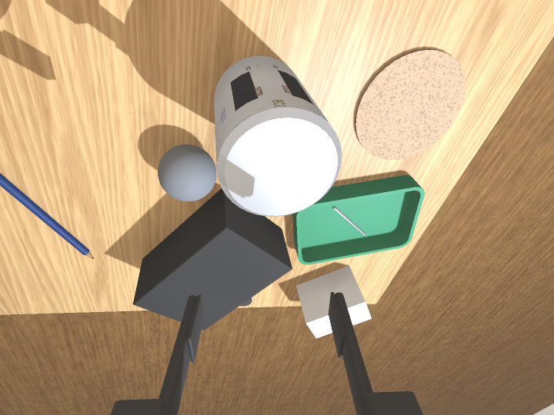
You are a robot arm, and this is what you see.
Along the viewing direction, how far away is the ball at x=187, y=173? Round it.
about 24 cm
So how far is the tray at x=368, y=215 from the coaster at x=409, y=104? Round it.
about 13 cm
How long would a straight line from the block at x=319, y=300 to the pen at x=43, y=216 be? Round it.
about 32 cm
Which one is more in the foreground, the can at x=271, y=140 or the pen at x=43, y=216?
the can
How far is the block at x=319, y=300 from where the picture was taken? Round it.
about 41 cm
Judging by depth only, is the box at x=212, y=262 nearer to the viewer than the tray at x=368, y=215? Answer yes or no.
yes
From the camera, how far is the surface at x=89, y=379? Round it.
about 167 cm
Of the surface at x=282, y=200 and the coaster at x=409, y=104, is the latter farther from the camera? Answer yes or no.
yes
